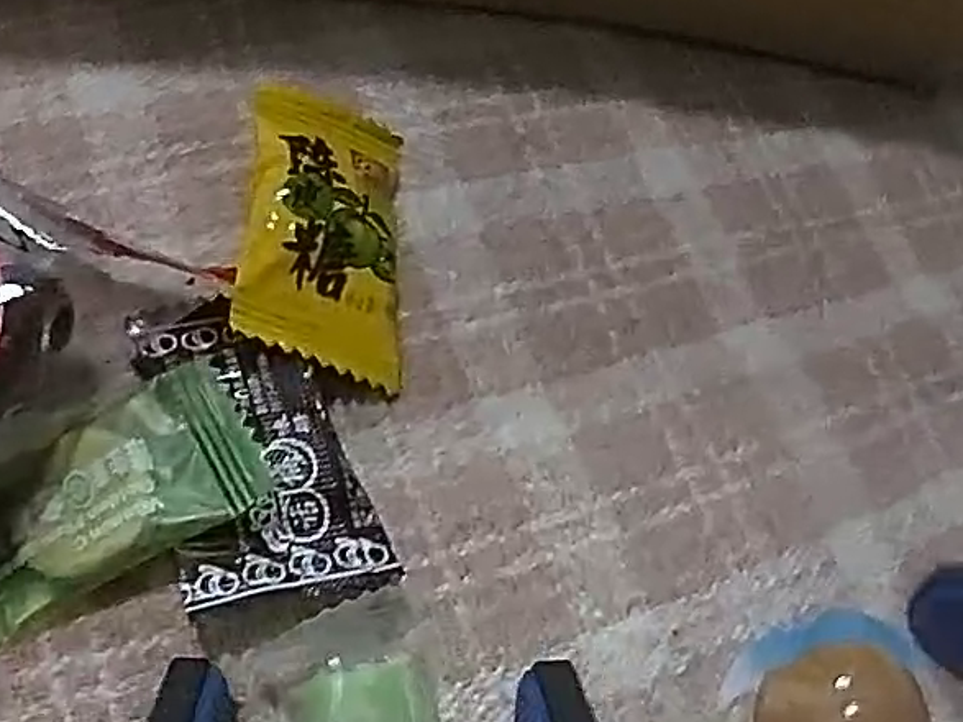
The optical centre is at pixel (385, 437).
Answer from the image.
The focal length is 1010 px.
1. Estimate the offset from the camera to the yellow packet in cm, expressed along x right, y down, z forward.
[-0.7, -2.6, 14.5]
